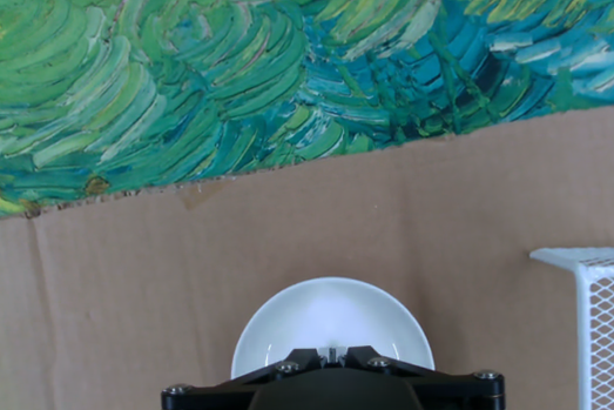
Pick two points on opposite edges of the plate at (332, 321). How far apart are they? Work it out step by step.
True size ≈ 8.8 cm
Opposite edges: (244, 329), (417, 321)
Apparent size = √((417 − 244)² + (329 − 321)²) = 173 px
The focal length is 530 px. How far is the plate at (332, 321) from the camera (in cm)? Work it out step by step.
Distance = focal length × true size / apparent size = 530 × 8.8 / 173 = 27.0 cm
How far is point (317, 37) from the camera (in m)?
0.29
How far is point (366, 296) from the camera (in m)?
0.27
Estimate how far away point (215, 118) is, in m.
0.29
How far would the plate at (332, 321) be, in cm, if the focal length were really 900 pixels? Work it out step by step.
Distance = focal length × true size / apparent size = 900 × 8.8 / 173 = 45.8 cm
